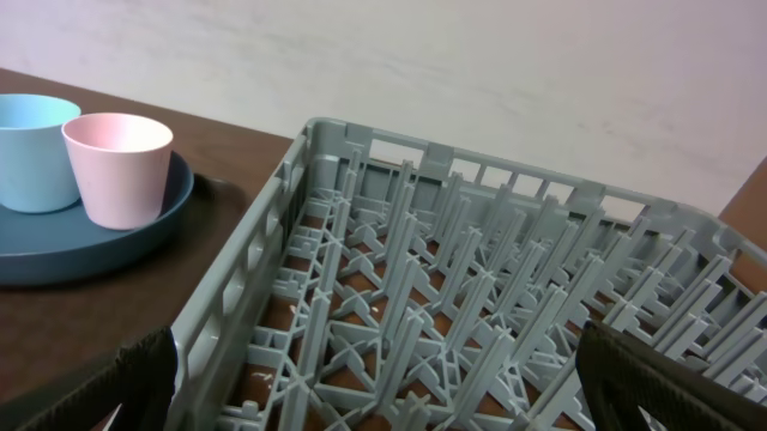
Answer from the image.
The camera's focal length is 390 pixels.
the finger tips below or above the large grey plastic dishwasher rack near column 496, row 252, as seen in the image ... below
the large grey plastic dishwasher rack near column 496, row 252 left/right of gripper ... right
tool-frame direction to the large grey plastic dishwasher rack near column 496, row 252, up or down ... down
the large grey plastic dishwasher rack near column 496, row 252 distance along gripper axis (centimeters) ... 28
